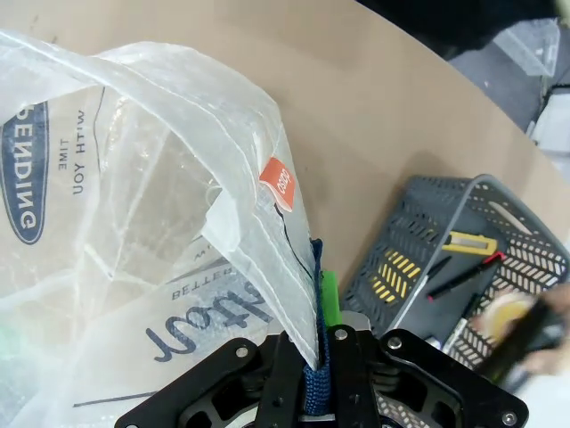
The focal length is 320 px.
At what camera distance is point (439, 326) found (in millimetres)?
428

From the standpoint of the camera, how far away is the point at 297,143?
349mm

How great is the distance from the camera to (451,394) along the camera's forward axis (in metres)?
0.071

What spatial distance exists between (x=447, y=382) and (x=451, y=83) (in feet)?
1.298

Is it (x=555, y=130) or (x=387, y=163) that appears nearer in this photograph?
(x=387, y=163)

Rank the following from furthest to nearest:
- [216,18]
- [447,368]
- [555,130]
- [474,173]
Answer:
[555,130]
[474,173]
[216,18]
[447,368]

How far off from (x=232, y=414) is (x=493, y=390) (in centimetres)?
7.9

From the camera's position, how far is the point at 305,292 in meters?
0.111

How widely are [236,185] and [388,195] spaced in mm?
310

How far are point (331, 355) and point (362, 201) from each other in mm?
298

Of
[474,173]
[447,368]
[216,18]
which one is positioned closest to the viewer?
[447,368]

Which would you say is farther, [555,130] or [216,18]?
[555,130]

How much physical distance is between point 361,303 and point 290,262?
0.257 meters

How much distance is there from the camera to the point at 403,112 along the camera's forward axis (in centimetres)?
35.6

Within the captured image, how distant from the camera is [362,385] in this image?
2.93 inches

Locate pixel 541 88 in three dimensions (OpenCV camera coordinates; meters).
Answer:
(1.416, -0.728, 1.277)

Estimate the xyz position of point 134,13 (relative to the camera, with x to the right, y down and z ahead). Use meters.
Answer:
(-0.179, -0.244, 0.297)

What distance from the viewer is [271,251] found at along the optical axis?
0.103m

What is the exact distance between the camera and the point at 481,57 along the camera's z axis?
1.211m

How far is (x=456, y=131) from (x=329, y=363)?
0.383 m

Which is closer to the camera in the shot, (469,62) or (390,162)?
(390,162)

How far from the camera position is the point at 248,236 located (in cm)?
9.5

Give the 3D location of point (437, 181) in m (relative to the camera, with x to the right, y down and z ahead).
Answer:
(0.163, -0.041, 0.320)
